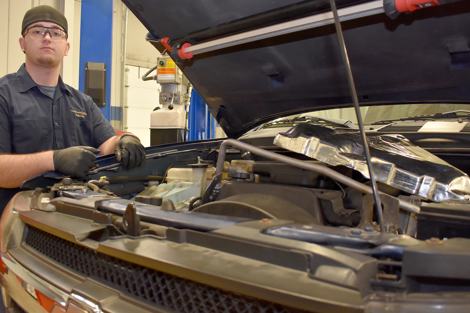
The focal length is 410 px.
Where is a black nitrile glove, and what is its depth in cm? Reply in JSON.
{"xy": [75, 160], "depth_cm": 127.2}
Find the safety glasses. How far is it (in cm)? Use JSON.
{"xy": [45, 30], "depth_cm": 151.0}
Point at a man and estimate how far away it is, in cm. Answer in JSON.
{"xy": [35, 130], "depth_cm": 149.5}
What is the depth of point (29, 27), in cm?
150.8
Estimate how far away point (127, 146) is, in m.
1.38
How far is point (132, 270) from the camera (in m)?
0.76
